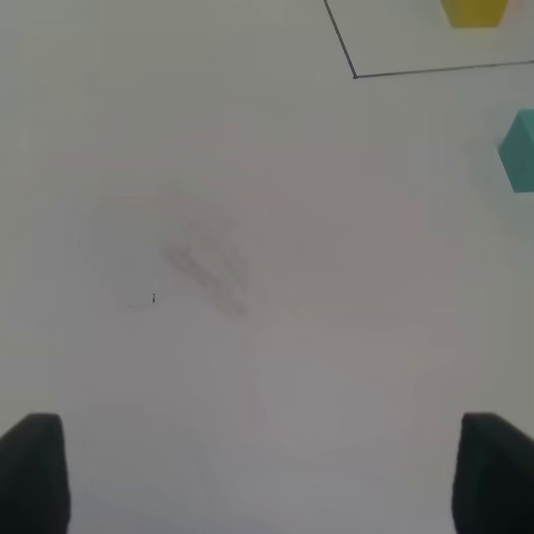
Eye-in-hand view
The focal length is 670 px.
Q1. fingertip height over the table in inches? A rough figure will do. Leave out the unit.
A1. 9

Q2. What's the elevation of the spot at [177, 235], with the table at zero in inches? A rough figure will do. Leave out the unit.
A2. 0

